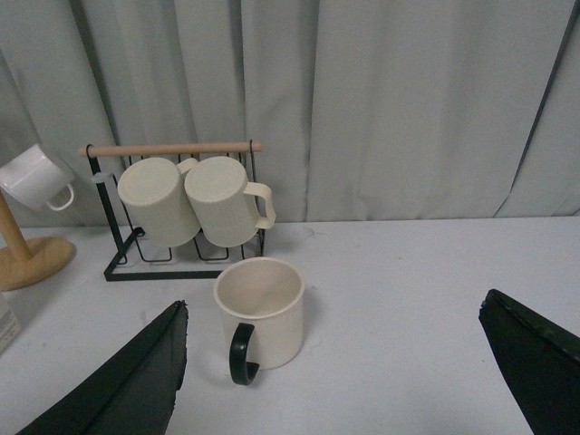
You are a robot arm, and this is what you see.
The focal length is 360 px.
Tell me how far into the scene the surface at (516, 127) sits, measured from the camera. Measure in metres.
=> 0.538 metres
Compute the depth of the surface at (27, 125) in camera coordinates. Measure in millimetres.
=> 524 millimetres
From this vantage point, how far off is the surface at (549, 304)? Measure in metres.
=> 0.468 metres
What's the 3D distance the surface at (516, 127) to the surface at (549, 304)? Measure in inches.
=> 10.2 inches
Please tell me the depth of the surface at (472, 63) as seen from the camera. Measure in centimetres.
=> 48.8 centimetres
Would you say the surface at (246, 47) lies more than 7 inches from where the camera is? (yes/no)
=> yes
